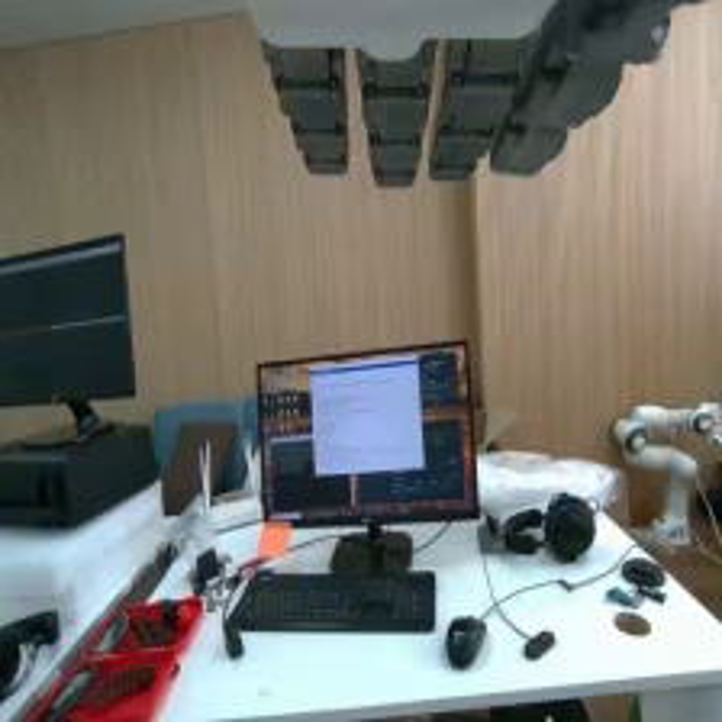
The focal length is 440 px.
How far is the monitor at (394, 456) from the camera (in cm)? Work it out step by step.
True size ≈ 52.4 cm
Endpoints: (263, 465), (472, 451)
Size in the image = √((472 - 263)² + (465 - 451)²) = 209 px
Depth = focal length × true size / size in the image = 440 × 52.4 / 209 = 110.3 cm
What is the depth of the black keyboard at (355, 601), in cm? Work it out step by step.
True size ≈ 43.0 cm
Endpoints: (240, 601), (433, 601)
Size in the image = 433 - 240 = 193 px
Depth = focal length × true size / size in the image = 440 × 43.0 / 193 = 98.0 cm
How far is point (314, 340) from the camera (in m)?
2.74
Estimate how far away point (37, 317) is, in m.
1.23
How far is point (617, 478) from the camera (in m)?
1.16
